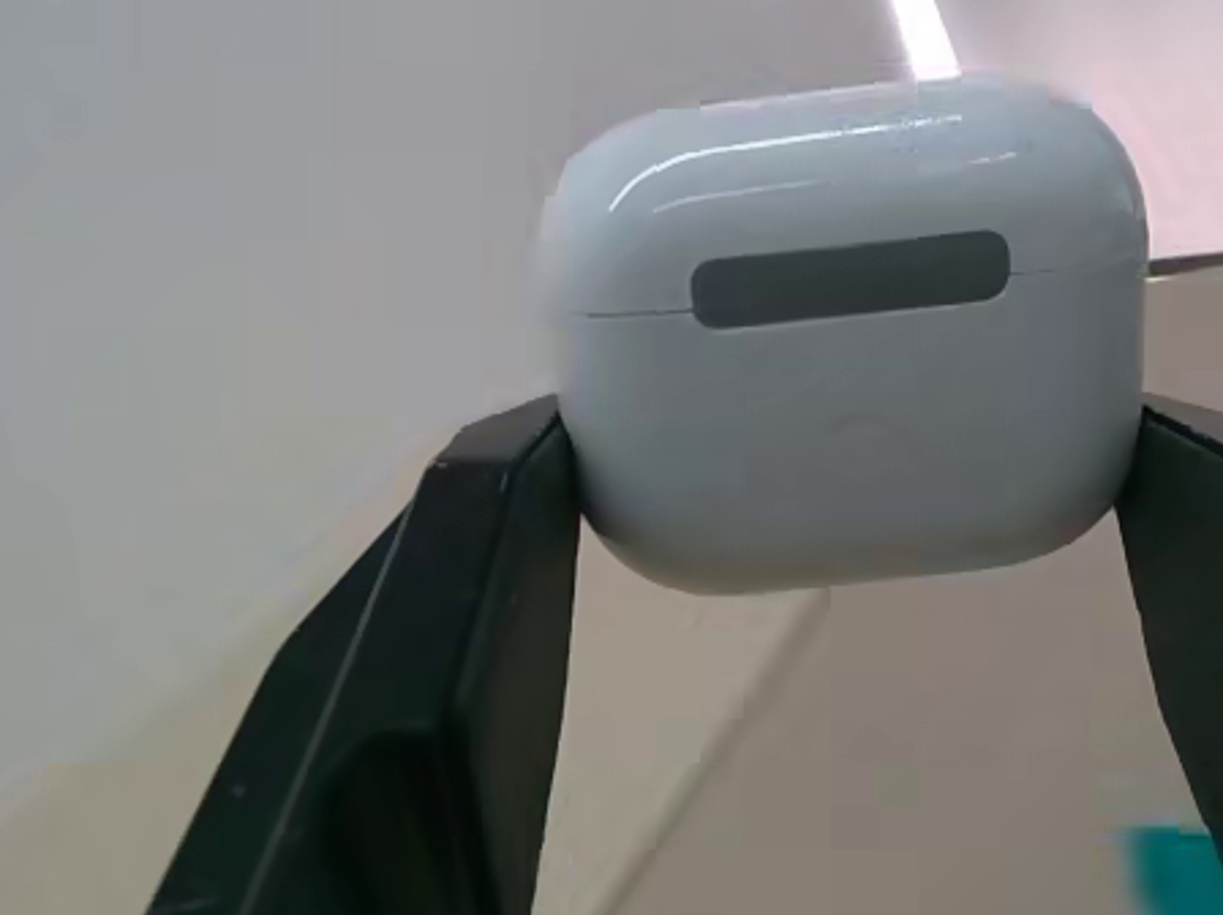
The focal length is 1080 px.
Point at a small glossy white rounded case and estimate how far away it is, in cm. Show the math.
Location: (848, 309)
Endpoints: (560, 367), (1139, 303)
Span in pixels = √((1139 − 560)² + (367 − 303)²) = 583 px
Physical span ≈ 4.6 cm
Distance = focal length × physical span / span in pixels = 1080 × 4.6 / 583 = 8.5 cm
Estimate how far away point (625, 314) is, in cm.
8.2
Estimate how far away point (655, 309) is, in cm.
8.2
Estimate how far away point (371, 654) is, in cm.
6.2
